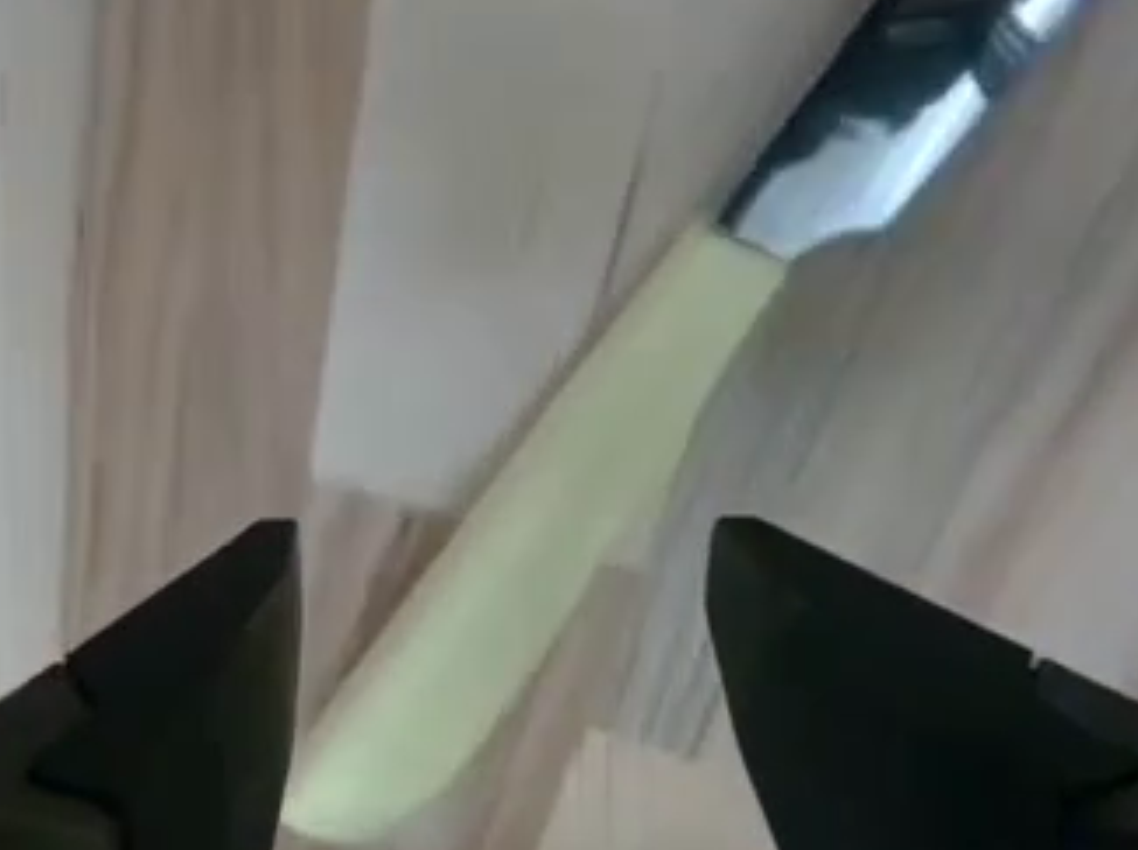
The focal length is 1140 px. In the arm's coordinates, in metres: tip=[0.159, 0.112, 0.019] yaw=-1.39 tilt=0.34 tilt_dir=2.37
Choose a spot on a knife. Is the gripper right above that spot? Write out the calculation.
Knife: pixel (677, 400)
Spot straight below the gripper: (558, 415)
Gap right in the image ≈ 0.013 m
Gap up in the image ≈ 0.005 m
Image right, in the arm's axes = (cos(yaw), sin(yaw)) = (cos(-1.39), sin(-1.39)) = (0.180, -0.984)
Image up, in the arm's axes = (-sin(yaw), cos(yaw)) = (0.984, 0.180)
Move = gap right × image right + gap up × image up = 0.013 × (0.180, -0.984) + 0.005 × (0.984, 0.180) = (0.007, -0.012) m
New position = tip + move = (0.159, 0.112) + (0.007, -0.012) = (0.166, 0.100) m
Length of the move = √(0.007² + (-0.012)²) = 0.014 m
Lined up (within 0.02 m)? 0.014 < 0.02, so yes
